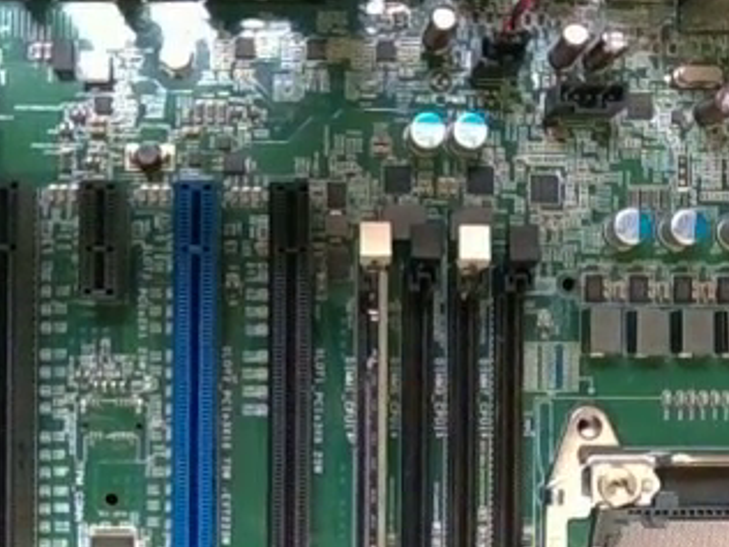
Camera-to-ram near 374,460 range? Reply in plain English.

Depth: 20.2cm.

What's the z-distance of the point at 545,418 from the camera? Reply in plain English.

Approximately 20.5cm.

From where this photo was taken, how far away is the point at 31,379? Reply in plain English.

Depth: 19.9cm.

